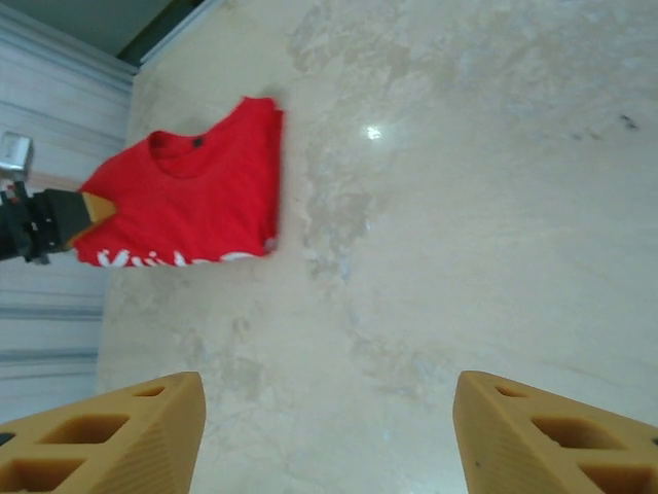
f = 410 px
The along-axis distance from the fingertips to the t-shirt at x=196, y=197 works out to 34.7 centimetres.
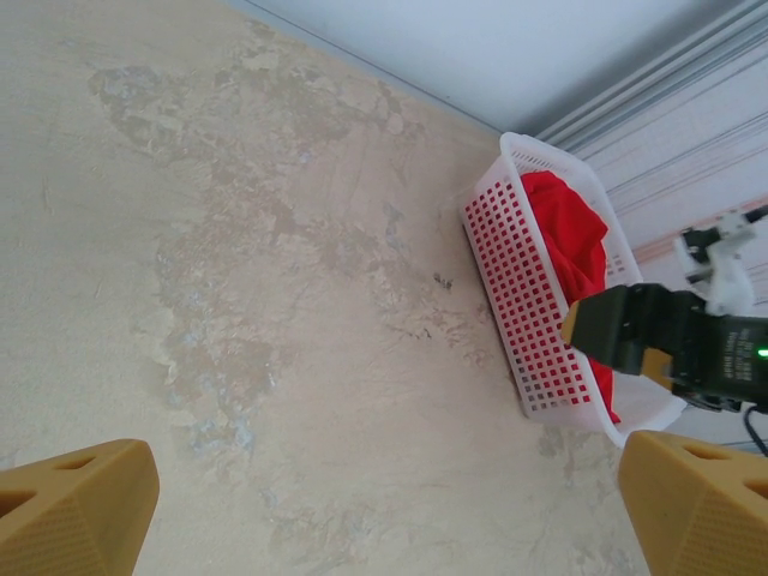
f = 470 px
The along-axis distance from the fingertips to the basket at x=528, y=300 works out to 37.3 centimetres.
